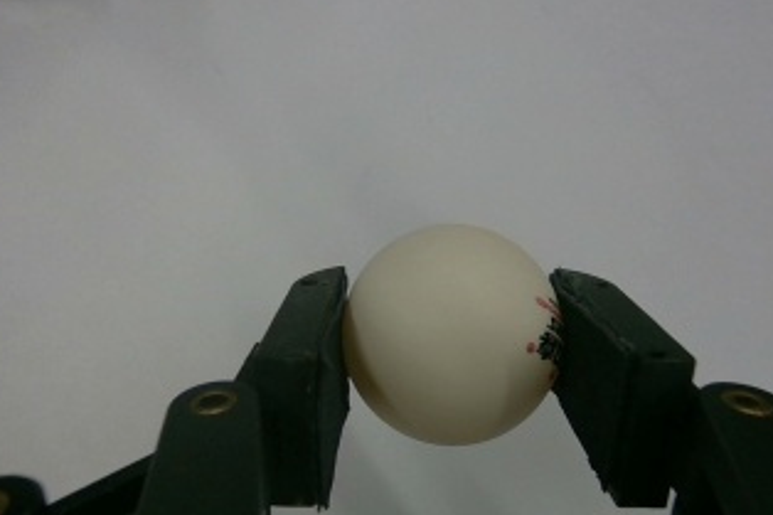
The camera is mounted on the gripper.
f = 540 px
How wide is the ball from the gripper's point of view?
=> Roughly 3.5 cm.
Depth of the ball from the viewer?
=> About 8.2 cm.
